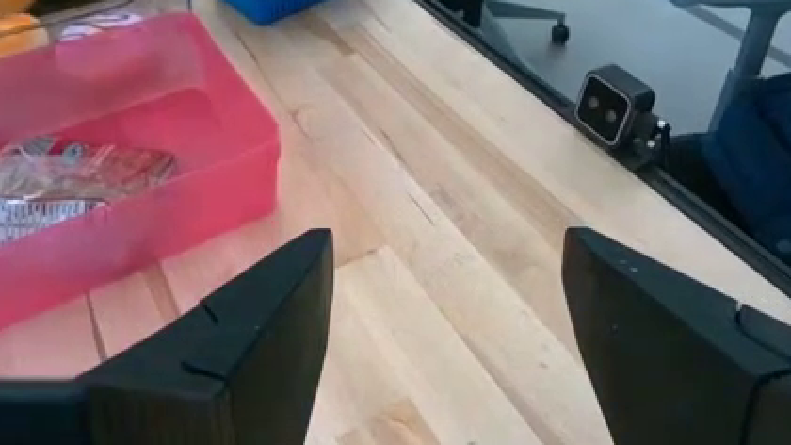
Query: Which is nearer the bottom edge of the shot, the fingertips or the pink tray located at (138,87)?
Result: The fingertips are closer to the bottom edge than the pink tray located at (138,87).
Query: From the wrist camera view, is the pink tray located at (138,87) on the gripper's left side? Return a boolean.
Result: True
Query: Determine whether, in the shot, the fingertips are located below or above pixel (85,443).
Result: In the shot, the fingertips are above pixel (85,443).
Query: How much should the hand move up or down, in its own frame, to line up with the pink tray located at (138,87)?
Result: It's 2.7 inches down.
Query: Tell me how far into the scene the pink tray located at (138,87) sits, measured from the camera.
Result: Roughly 19.3 inches from the viewpoint.
